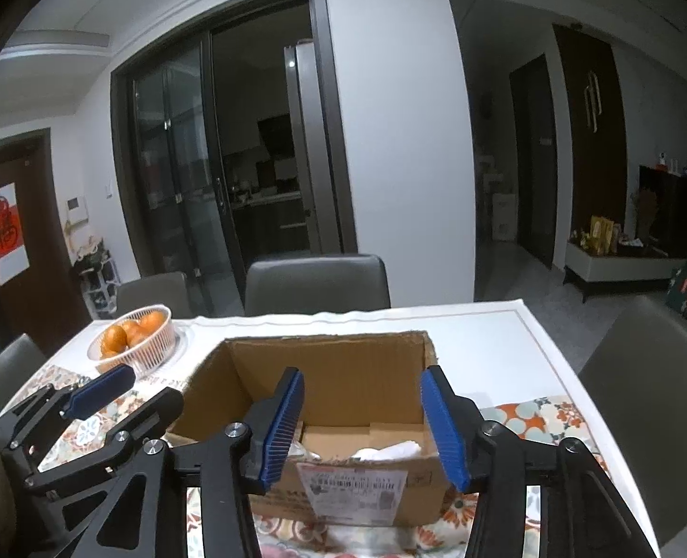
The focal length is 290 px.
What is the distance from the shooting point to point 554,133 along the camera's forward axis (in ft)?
5.914

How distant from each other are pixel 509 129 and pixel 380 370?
3573 mm

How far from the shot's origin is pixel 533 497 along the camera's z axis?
193mm

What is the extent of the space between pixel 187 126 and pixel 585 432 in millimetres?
2032

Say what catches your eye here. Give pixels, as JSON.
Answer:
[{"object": "red paper door hanging", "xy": [5, 230]}]

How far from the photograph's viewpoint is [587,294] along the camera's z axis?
1.691m

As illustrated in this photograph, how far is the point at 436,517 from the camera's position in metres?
0.193

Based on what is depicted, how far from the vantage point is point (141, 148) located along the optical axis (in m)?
1.479

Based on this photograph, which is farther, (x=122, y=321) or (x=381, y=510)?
(x=122, y=321)

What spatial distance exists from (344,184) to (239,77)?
9.605 ft

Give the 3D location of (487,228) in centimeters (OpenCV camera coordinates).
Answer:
(171.7, -63.5, 318.9)

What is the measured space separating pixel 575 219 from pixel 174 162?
2920 millimetres

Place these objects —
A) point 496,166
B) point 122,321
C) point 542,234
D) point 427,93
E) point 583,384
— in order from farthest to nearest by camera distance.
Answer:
point 496,166 > point 542,234 > point 427,93 > point 122,321 > point 583,384

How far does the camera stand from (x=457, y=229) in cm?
130.8

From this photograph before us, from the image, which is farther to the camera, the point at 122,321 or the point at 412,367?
the point at 122,321

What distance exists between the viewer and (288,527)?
0.720 ft

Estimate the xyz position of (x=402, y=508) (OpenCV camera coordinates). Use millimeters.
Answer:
(45, 187, 181)

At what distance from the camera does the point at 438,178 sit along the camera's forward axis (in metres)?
1.230
